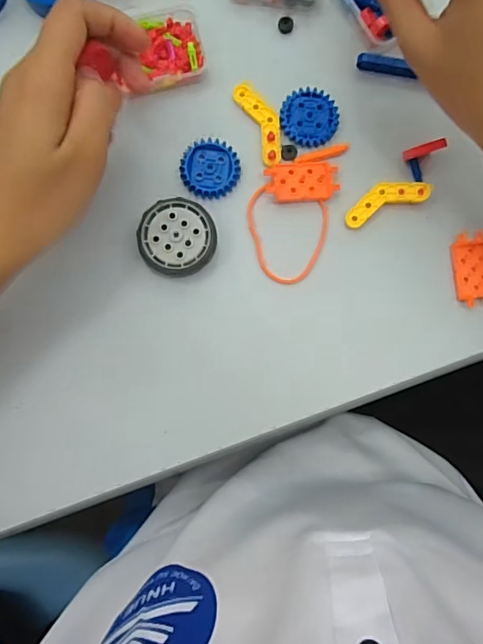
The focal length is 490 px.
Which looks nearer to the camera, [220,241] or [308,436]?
[220,241]

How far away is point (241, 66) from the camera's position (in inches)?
12.92

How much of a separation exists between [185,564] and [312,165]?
248 millimetres

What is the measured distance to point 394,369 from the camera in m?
0.34

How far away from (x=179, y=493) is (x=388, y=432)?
0.647 ft

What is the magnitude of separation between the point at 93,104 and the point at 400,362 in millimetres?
247

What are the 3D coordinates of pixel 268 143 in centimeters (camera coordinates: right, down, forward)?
(1.8, -12.1, 32.4)

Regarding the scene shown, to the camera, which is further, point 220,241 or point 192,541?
point 220,241

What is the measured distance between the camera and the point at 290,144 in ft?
1.06

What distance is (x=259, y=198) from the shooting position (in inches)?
12.83

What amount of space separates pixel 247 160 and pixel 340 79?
0.09 meters

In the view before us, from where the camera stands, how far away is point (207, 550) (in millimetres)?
274

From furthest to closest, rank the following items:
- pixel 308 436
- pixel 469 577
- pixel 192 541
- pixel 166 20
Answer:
pixel 308 436
pixel 166 20
pixel 192 541
pixel 469 577

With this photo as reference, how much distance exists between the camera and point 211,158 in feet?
1.06

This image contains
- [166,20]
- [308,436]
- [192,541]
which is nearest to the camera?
[192,541]

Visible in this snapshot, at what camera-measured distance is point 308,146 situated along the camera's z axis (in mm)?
325

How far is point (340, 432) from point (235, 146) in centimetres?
26.2

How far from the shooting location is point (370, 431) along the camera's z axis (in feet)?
1.48

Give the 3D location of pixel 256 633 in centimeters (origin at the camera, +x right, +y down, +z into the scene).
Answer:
(0.7, 13.2, 21.8)

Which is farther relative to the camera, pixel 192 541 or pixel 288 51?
pixel 288 51

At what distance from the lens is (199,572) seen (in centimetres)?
25.3

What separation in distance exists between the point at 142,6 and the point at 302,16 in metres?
0.11

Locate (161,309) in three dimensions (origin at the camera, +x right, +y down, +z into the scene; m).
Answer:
(-0.053, -0.010, 0.337)
